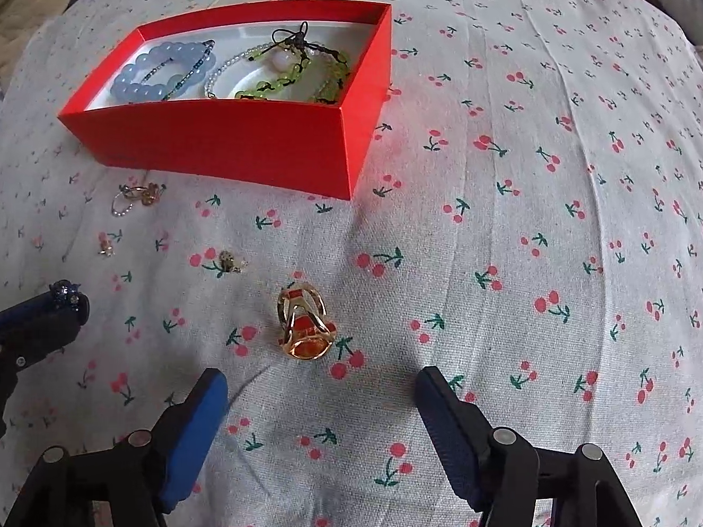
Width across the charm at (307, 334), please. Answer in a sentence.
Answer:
My estimate is 18 mm.
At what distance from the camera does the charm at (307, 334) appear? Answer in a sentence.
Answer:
It's 120 mm away.
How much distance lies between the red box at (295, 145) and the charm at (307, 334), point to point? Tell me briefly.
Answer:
Close to 71 mm.
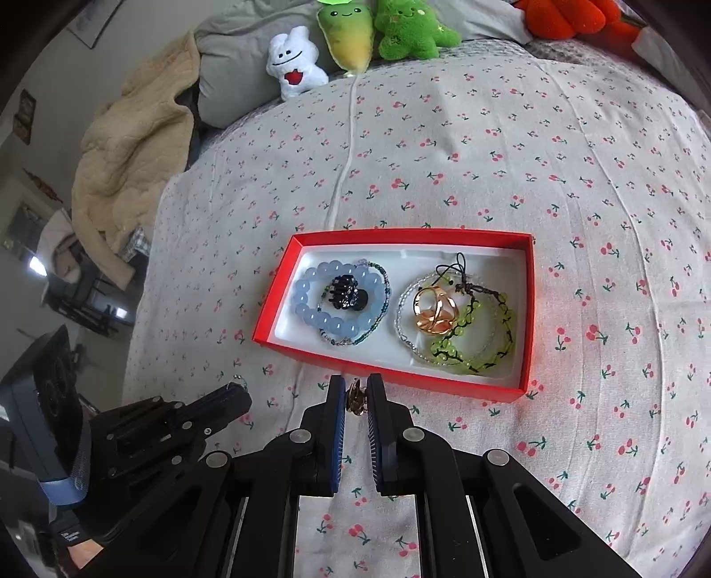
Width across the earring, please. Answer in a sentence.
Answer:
My estimate is 26 mm.
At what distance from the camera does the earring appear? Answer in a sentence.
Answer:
It's 155 mm away.
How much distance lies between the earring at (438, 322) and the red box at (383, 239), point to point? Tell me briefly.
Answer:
Close to 69 mm.
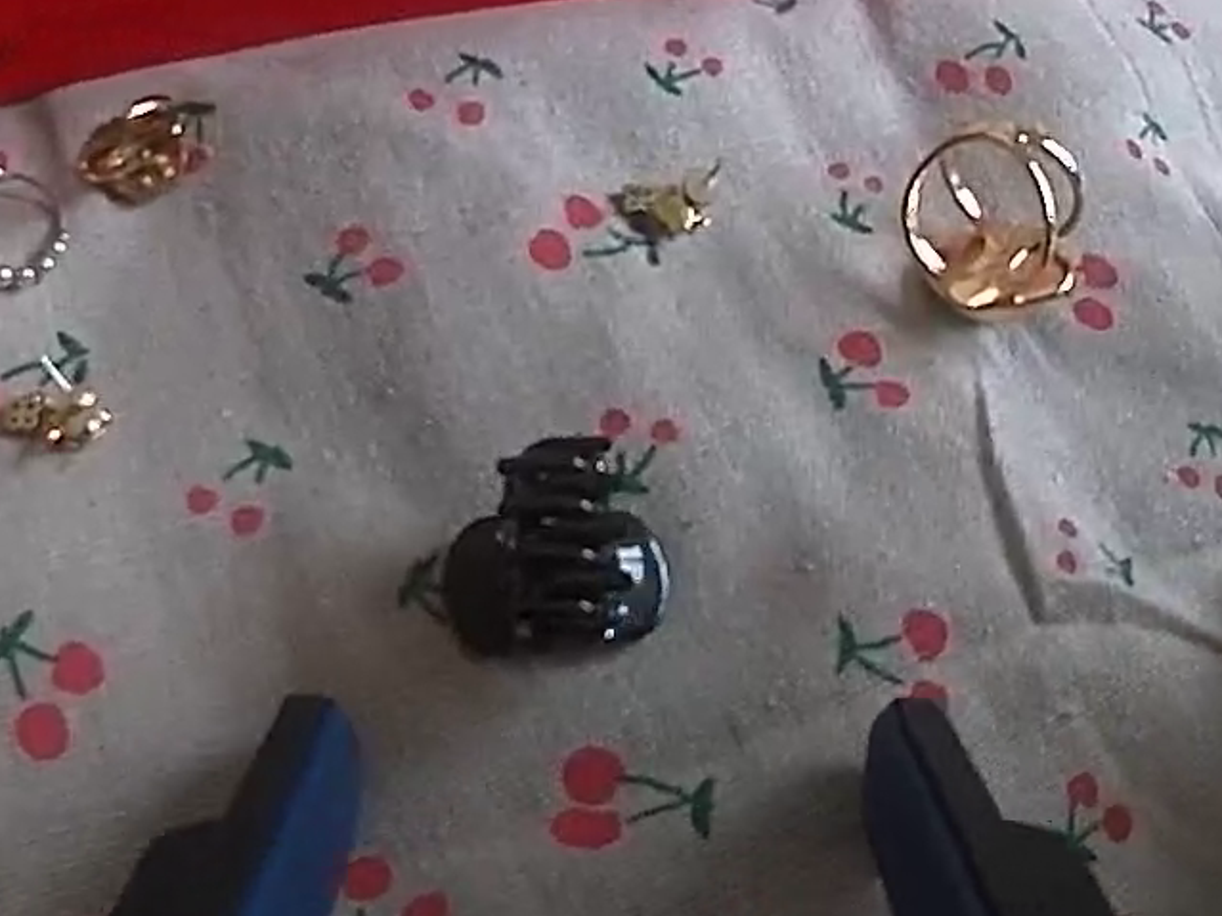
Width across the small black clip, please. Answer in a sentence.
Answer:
My estimate is 23 mm.
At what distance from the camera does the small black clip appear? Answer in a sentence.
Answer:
It's 121 mm away.
